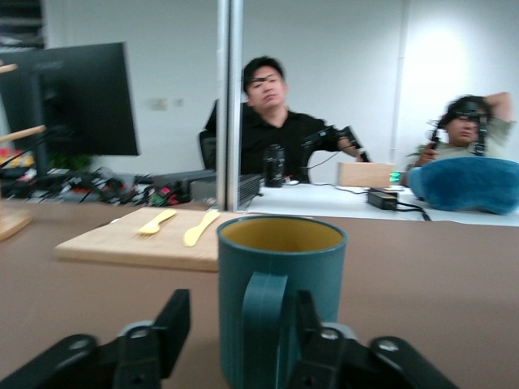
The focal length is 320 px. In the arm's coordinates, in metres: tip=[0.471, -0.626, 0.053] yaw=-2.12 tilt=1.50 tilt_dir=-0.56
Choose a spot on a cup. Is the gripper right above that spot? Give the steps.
Cup: pixel (280, 275)
Spot straight below the gripper: (241, 343)
Offset right in the image ≈ 0.019 m
Offset up in the image ≈ 0.001 m
Image right, in the arm's axes = (cos(yaw), sin(yaw)) = (cos(-2.12), sin(-2.12)) = (-0.522, -0.853)
Image up, in the arm's axes = (-sin(yaw), cos(yaw)) = (0.853, -0.522)
Move = offset right · image right + offset up · image up = 0.019 · (-0.522, -0.853) + 0.001 · (0.853, -0.522) = (-0.009, -0.017) m
Goal = tip + move = (0.471, -0.626) + (-0.009, -0.017) = (0.462, -0.643) m
Length of the move = √((-0.009)² + (-0.017)²) = 0.019 m
Lined up (within 0.02 m)? 0.019 < 0.02, so yes
